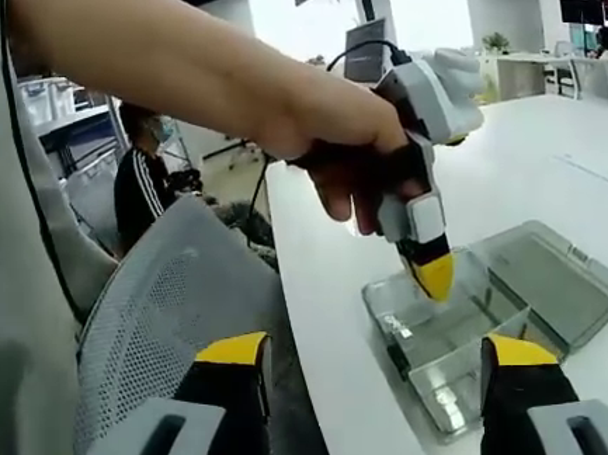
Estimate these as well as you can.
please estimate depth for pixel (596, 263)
around 19.1 centimetres
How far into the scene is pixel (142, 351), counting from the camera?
around 19.5 centimetres
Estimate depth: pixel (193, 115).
around 16.8 centimetres
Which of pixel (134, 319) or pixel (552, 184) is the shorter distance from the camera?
pixel (134, 319)
